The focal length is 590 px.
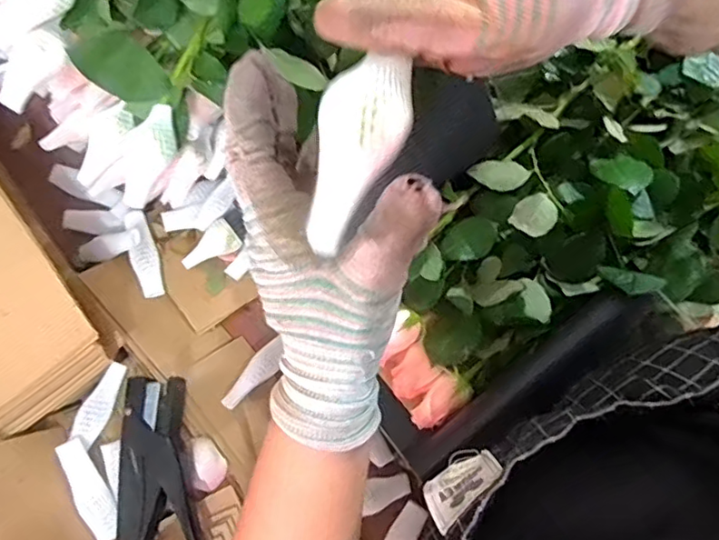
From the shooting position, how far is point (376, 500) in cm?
54.2

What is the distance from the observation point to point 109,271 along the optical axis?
58.2cm

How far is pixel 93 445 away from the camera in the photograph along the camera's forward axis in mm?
502

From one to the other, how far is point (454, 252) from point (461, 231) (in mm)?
19

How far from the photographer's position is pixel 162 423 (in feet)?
1.650

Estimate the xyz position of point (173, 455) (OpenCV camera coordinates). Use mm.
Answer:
(-154, 154, 487)

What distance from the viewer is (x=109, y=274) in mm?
580

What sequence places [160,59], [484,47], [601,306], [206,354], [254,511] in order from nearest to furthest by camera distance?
[484,47] → [254,511] → [601,306] → [160,59] → [206,354]

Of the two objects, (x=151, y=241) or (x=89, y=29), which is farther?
(x=151, y=241)

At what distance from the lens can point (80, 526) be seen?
1.606ft

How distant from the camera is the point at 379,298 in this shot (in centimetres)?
24.1

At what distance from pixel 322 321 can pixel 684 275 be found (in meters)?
0.340

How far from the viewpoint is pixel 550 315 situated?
451 mm

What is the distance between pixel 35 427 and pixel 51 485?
0.178 feet

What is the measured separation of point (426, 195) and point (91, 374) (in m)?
0.458

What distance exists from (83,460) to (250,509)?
0.276m

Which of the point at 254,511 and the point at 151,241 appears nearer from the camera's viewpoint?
the point at 254,511

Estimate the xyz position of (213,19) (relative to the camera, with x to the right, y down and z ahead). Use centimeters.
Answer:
(-11.5, -19.8, 46.4)

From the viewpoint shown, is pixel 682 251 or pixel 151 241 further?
pixel 151 241

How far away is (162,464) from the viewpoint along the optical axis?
0.480m

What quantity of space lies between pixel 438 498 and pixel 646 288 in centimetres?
21.6

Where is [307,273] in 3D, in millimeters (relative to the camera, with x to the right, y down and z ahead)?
(-22, 1, 245)

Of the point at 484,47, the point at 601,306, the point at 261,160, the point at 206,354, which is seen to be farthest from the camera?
the point at 206,354
